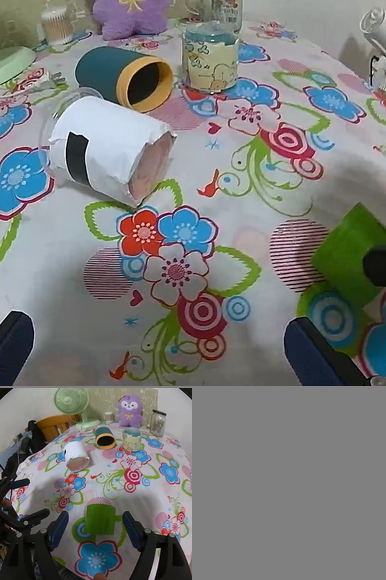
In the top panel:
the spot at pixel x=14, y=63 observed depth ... 423 millimetres
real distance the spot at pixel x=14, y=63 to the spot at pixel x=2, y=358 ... 514 millimetres
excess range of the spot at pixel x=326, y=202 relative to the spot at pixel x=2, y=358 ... 160 millimetres
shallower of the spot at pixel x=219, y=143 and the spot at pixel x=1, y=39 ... the spot at pixel x=219, y=143
